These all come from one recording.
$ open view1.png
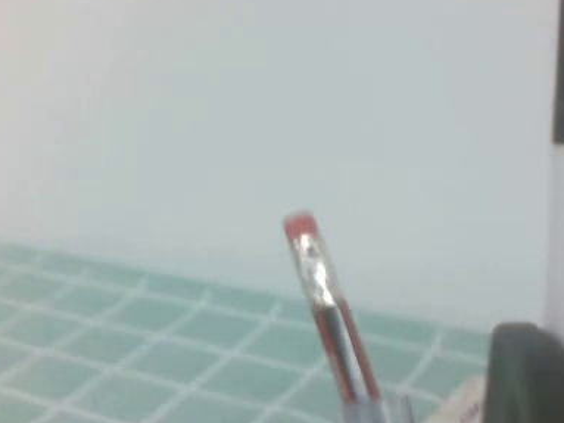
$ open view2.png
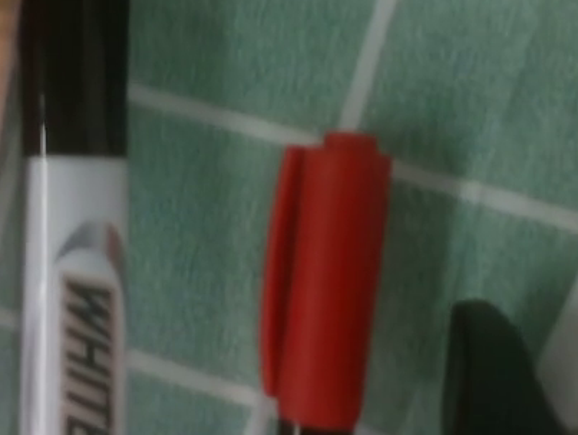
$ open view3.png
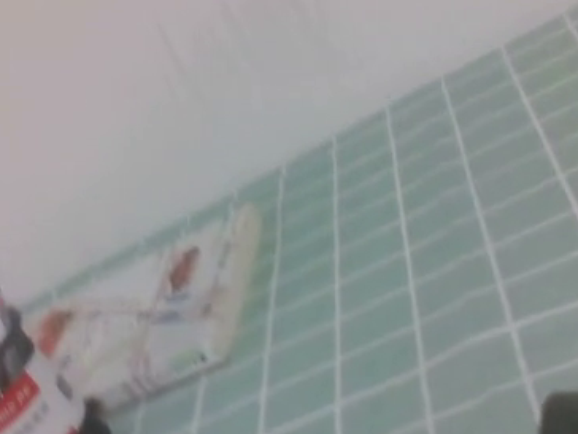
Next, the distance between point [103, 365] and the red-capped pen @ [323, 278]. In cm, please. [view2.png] approx. 3.5cm
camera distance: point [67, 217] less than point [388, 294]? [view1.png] nope
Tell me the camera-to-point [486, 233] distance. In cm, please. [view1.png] approx. 45.2cm
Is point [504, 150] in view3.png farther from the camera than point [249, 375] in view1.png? yep
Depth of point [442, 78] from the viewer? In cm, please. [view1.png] approx. 43.7cm
